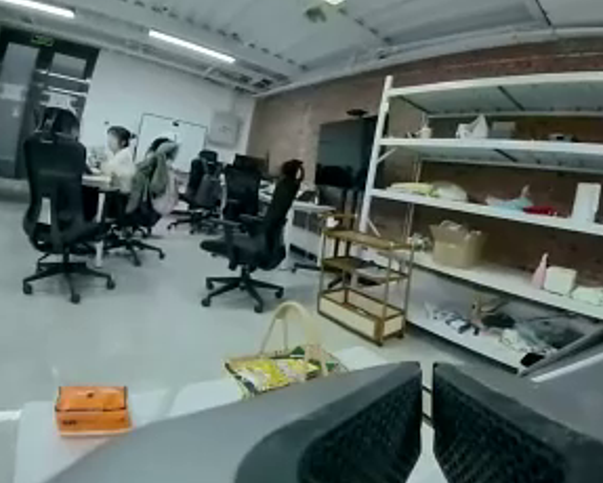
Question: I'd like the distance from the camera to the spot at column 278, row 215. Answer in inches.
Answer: roughly 94.7 in

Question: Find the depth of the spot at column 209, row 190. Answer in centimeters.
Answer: roughly 474.0 cm

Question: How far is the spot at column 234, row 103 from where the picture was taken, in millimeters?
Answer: roughly 5884 mm

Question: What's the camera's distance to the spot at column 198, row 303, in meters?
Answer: roughly 2.469 m

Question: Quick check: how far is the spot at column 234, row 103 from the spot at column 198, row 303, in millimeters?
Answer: roughly 4549 mm

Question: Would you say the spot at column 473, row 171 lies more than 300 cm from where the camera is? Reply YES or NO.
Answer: NO

